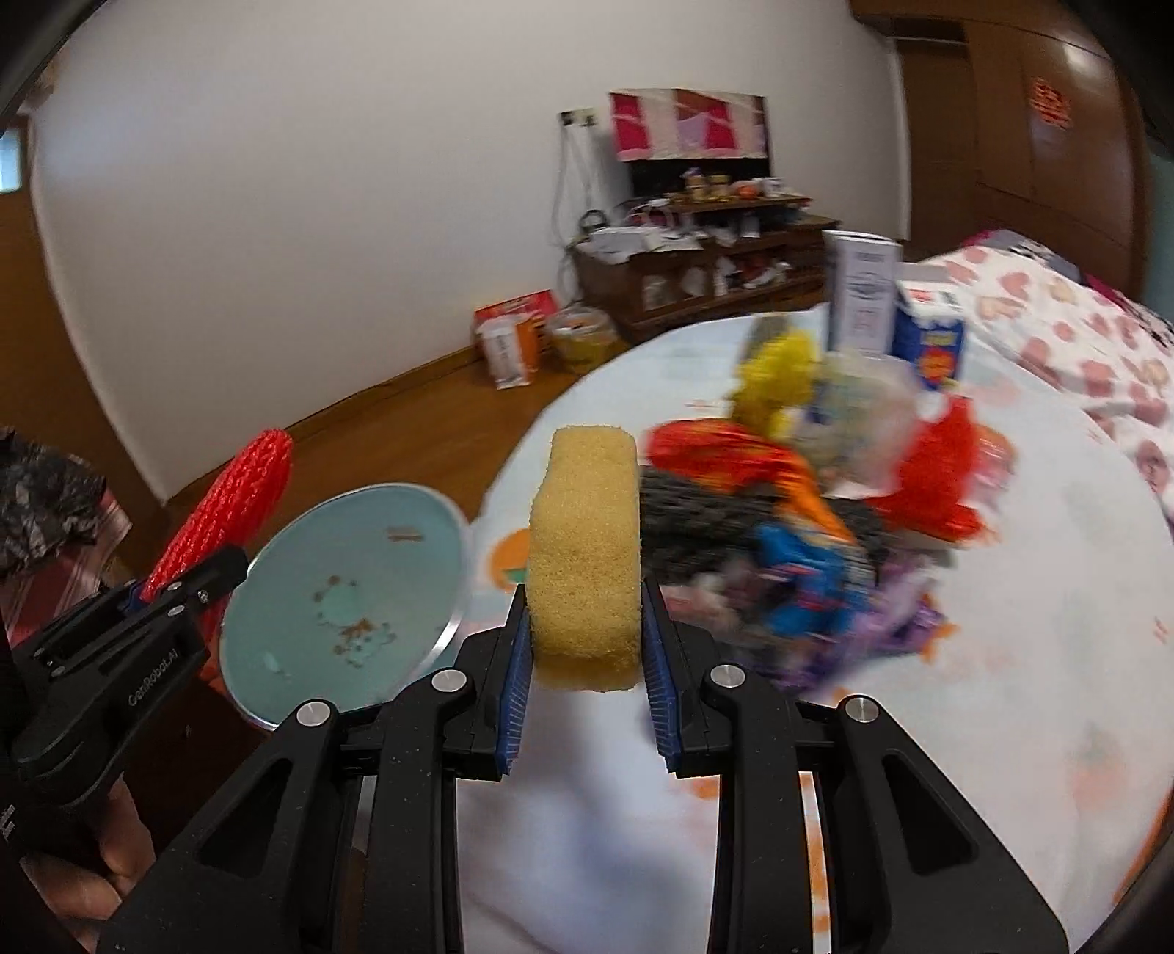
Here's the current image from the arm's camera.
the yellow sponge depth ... 119 millimetres.
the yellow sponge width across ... 28 millimetres.
